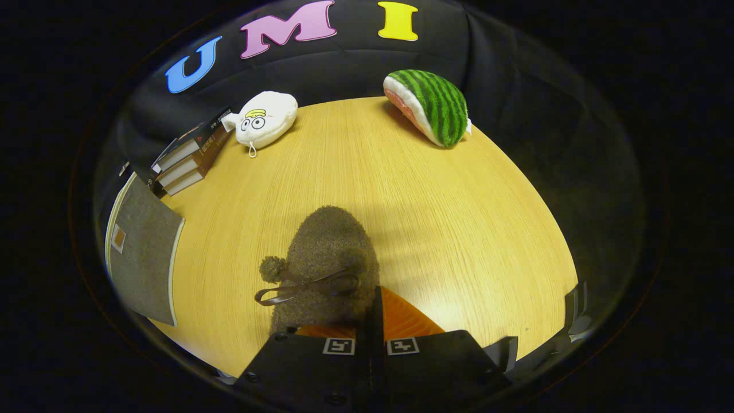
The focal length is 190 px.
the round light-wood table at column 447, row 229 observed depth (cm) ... 21
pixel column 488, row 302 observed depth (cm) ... 15
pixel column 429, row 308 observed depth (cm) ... 16
